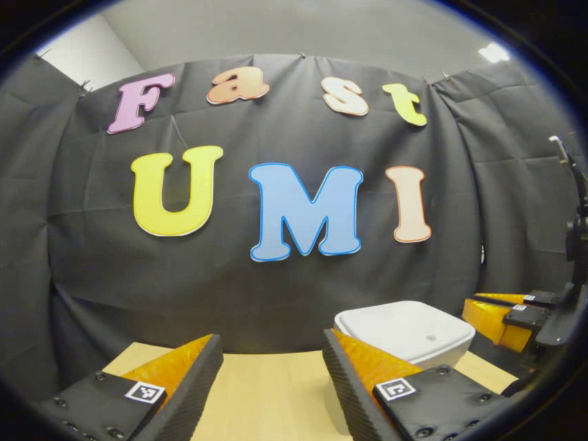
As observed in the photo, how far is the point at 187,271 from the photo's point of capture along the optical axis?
20.84 inches

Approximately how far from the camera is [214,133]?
1.800 ft

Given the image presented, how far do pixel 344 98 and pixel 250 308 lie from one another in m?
0.778

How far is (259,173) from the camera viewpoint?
0.551 m

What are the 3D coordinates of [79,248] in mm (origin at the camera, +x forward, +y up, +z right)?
(463, -84, -696)

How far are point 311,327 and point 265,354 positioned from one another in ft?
0.592

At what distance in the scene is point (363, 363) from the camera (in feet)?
0.267

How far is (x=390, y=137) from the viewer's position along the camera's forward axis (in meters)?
0.614

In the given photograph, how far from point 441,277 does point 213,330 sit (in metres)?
0.729

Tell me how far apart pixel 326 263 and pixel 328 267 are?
1.6 cm

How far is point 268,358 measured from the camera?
0.541 metres

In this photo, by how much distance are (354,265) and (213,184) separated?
0.448 m

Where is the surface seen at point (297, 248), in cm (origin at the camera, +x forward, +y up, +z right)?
(57.0, -8.2, 1.0)

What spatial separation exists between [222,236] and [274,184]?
0.204 m

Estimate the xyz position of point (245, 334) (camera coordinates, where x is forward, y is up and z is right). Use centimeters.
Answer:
(54.1, -36.6, -13.1)

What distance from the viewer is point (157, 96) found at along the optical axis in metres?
0.532

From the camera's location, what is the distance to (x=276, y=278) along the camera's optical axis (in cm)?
56.4

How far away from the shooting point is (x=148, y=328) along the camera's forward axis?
49.3 cm
